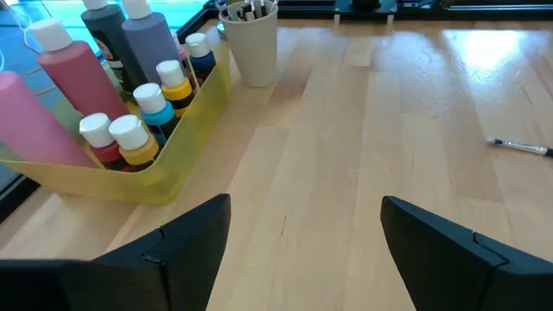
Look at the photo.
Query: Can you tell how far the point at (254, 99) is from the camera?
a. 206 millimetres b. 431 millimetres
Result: b.
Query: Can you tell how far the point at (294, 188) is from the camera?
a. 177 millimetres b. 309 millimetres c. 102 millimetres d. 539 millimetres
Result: b.
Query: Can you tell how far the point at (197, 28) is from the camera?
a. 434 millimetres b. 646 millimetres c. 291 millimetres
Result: b.
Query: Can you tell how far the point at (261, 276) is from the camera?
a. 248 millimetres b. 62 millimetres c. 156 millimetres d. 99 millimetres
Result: a.
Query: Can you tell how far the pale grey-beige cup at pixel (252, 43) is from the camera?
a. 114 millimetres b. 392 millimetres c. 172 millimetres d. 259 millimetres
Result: b.
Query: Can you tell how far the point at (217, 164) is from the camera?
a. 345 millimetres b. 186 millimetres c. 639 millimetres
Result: a.
